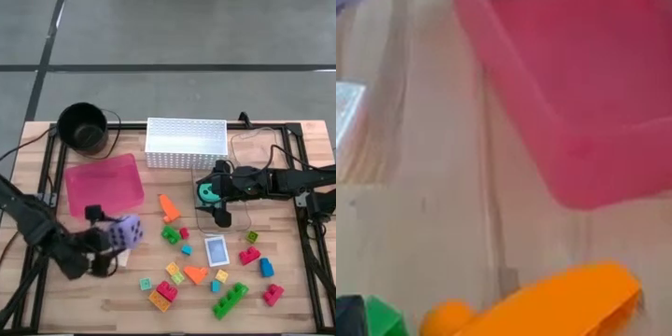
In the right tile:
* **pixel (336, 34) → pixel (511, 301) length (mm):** 284
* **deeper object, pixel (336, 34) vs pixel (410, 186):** pixel (336, 34)
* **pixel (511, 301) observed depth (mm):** 276
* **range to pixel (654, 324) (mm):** 302
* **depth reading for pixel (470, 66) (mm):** 451
